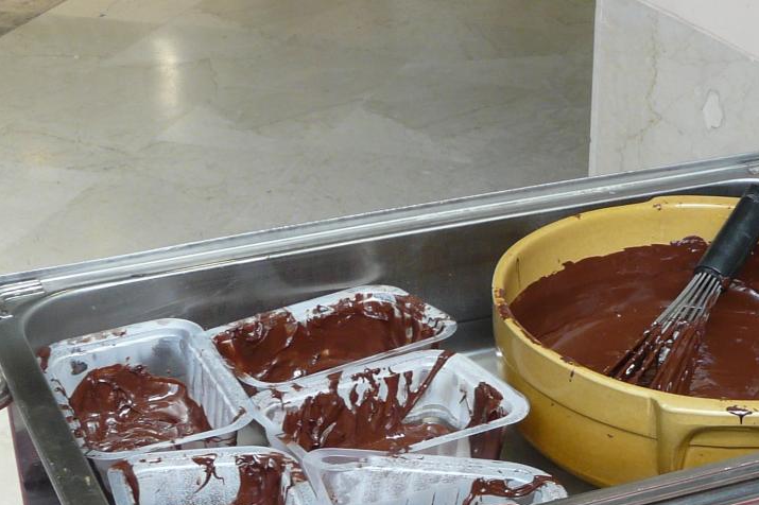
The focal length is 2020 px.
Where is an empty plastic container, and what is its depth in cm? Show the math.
Pixel: (423, 493)
Endpoints: (327, 495), (561, 488)
Apparent size = sqrt((561 - 327)^2 + (495 - 488)^2) = 234 px
True size: about 11.9 cm
Distance from the camera = focal length * true size / apparent size = 2020 * 11.9 / 234 = 102.7 cm
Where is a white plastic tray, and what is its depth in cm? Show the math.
Pixel: (428, 402)
Endpoints: (251, 399), (525, 402)
Apparent size = sqrt((525 - 251)^2 + (402 - 399)^2) = 274 px
True size: about 14.9 cm
Distance from the camera = focal length * true size / apparent size = 2020 * 14.9 / 274 = 109.8 cm
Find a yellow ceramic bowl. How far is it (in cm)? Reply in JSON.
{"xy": [668, 420], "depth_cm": 102.3}
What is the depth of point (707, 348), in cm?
113.8
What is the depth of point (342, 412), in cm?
109.6
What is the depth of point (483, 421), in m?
1.092
